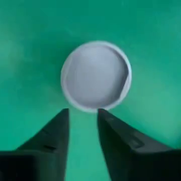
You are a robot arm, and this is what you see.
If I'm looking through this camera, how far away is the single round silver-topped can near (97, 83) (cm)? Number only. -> 16.2
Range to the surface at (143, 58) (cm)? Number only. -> 19.1
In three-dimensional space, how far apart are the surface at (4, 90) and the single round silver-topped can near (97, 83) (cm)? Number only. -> 10.7
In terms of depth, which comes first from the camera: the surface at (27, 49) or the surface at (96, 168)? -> surface at (27, 49)
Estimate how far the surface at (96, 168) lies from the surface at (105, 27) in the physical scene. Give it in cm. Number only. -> 17.4
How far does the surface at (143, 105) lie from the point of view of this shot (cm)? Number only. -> 20.6
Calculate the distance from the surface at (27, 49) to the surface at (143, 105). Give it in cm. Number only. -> 15.1
